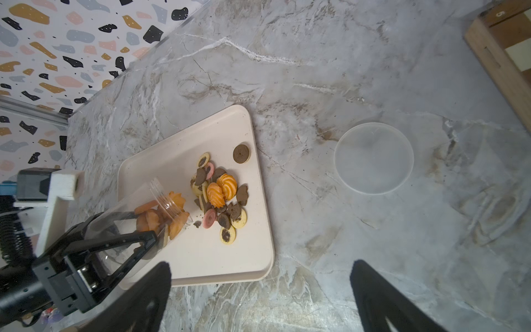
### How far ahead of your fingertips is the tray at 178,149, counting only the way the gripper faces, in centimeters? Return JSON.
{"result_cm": 30.1}

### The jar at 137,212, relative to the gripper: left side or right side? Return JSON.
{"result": "left"}

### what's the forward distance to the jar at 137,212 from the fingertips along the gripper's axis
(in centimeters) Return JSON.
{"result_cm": 13.2}

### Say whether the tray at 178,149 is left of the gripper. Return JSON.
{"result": true}

